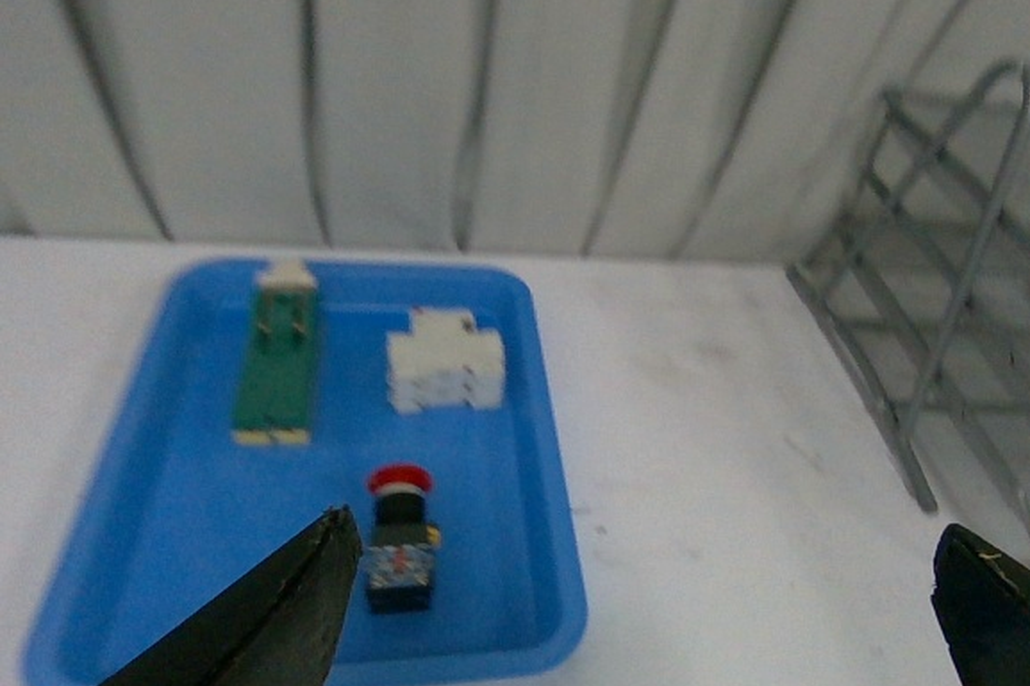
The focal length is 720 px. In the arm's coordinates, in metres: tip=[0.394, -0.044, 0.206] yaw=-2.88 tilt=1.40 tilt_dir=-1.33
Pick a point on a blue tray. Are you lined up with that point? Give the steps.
Blue tray: pixel (125, 538)
Spot straight below the gripper: below the image
Gap right in the image ~ -0.210 m
Gap up in the image ~ 0.171 m
Image right, in the arm's axes = (cos(yaw), sin(yaw)) = (cos(-2.88), sin(-2.88)) = (-0.966, -0.259)
Image up, in the arm's axes = (-sin(yaw), cos(yaw)) = (0.259, -0.966)
Move = gap right * image right + gap up * image up = -0.210 * (-0.966, -0.259) + 0.171 * (0.259, -0.966) = (0.247, -0.111) m
New position = tip + move = (0.394, -0.044) + (0.247, -0.111) = (0.641, -0.155) m
Length of the move = sqrt(0.247**2 + (-0.111)**2) = 0.271 m
Lined up (within 0.02 m)? 0.271 >= 0.02, so no
